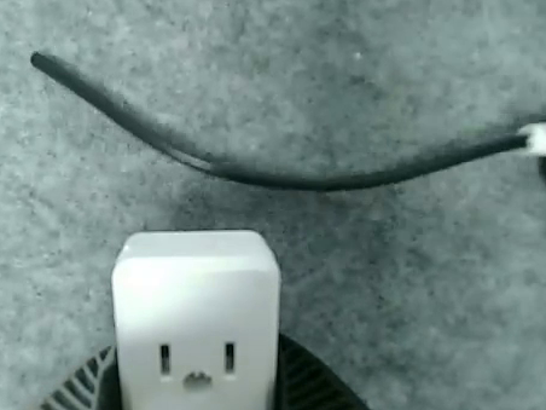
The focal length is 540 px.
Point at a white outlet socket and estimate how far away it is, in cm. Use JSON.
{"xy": [196, 299], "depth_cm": 10.3}
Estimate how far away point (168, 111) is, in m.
0.139
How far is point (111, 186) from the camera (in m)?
0.138
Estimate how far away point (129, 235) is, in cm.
13.9
